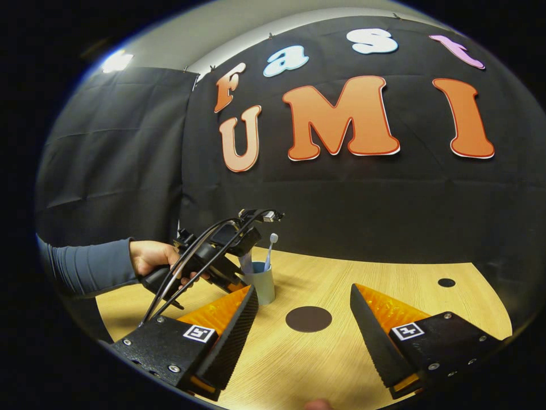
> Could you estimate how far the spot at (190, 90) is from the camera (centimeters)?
Maybe 90.4 centimeters.
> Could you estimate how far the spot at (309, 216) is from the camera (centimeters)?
58.8 centimeters.
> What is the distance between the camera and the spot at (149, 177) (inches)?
I'd say 32.2 inches.
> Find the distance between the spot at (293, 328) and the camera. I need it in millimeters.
241 millimeters.
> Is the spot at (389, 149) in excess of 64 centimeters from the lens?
no
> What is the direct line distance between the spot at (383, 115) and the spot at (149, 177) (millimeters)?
About 1078 millimeters apart.
